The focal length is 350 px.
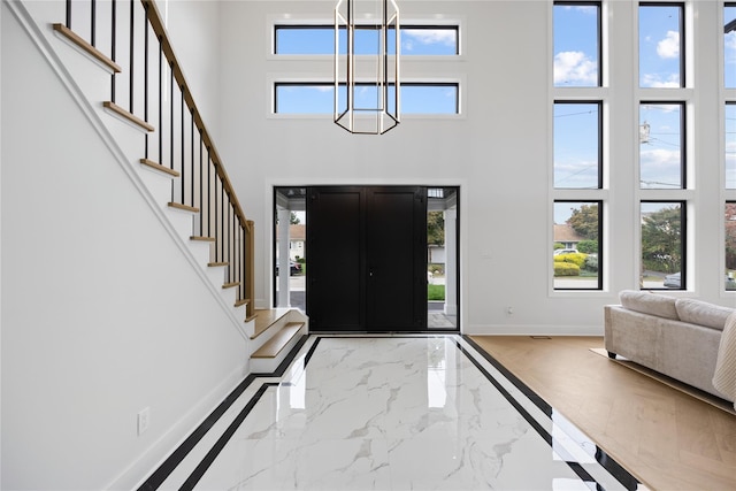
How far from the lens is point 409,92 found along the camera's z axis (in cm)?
557

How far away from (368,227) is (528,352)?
2824 millimetres

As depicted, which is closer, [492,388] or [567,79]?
[492,388]

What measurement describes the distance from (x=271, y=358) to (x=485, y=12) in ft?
19.0

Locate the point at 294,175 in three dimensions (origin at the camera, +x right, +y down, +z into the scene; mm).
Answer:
(-1134, -1089, 5430)

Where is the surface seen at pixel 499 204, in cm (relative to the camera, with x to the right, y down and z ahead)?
(204, -64, 542)

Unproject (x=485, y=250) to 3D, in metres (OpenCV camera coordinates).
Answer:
(1.83, 0.07, 5.42)

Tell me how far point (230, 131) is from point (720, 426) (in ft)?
20.7

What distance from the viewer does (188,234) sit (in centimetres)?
236

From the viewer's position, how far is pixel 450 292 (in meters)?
6.22

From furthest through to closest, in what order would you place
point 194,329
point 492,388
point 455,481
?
point 492,388 > point 194,329 > point 455,481

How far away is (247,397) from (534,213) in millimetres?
4688

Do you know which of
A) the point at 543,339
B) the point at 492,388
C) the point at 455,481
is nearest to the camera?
the point at 455,481

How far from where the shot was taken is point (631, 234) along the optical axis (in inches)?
213

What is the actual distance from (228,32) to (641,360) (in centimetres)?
696

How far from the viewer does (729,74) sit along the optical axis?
5516 mm

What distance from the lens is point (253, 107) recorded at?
5422 millimetres

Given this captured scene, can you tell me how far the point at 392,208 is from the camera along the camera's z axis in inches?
216

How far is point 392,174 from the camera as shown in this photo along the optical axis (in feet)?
17.8

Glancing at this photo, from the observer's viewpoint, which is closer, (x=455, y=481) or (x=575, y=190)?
(x=455, y=481)

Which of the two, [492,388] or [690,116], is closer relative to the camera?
[492,388]

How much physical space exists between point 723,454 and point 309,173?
5.12 m

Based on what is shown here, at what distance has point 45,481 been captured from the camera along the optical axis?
4.37 feet
